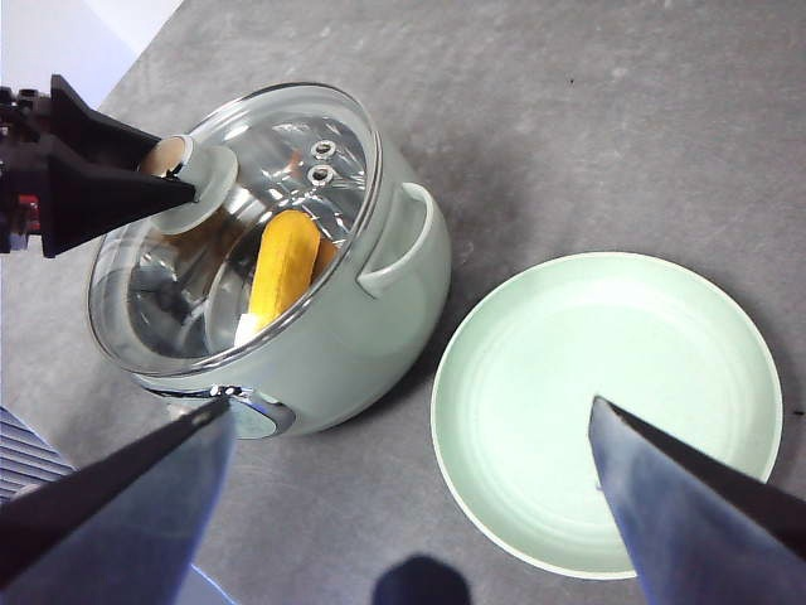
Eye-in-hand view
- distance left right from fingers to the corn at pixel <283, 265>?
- 95 mm left
